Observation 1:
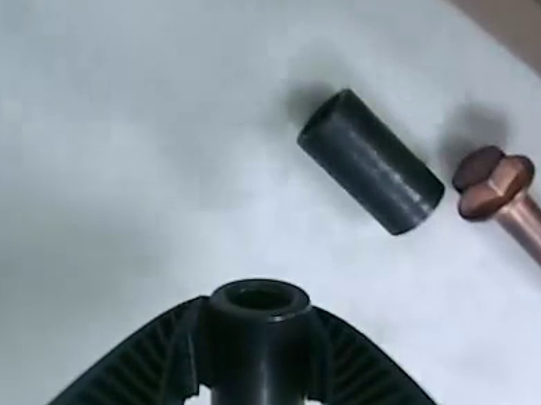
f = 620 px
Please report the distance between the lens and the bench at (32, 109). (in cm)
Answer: 15.6 cm
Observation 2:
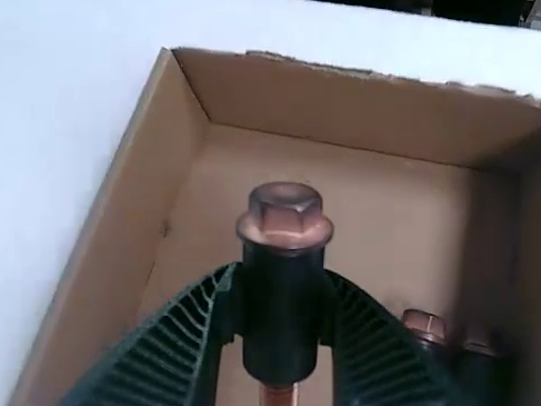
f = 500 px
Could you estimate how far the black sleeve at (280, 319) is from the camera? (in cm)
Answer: 12.7 cm
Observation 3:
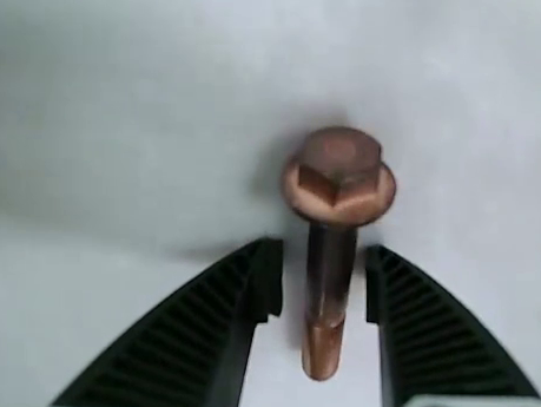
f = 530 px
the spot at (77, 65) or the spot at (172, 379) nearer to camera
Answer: the spot at (172, 379)
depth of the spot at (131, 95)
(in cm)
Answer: 12.3 cm
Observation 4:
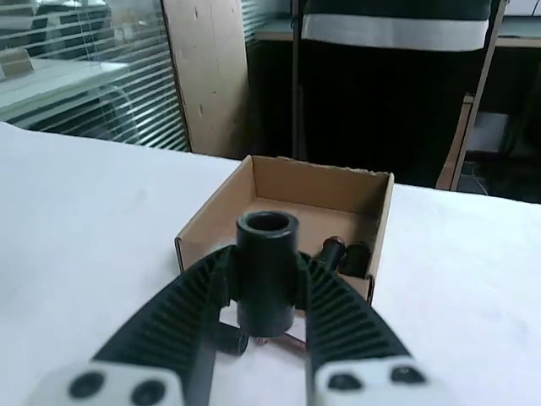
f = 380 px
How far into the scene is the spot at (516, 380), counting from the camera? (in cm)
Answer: 24.2 cm
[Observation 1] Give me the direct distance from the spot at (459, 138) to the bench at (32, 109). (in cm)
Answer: 10.5 cm
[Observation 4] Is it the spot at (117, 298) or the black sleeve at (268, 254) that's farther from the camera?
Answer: the spot at (117, 298)
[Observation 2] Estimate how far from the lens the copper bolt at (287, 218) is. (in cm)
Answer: 11.8 cm
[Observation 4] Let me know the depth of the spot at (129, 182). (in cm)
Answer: 47.7 cm
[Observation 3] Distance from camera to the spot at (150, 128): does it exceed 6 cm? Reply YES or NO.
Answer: YES
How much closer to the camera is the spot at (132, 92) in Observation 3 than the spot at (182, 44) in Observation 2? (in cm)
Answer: 13.9 cm
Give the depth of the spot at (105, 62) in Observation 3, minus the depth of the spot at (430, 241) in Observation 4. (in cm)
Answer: -24.5 cm
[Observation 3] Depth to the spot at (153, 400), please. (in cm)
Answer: 8.8 cm
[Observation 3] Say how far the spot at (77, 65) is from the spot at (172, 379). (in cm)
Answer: 7.1 cm
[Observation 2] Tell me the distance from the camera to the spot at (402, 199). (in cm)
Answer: 20.6 cm
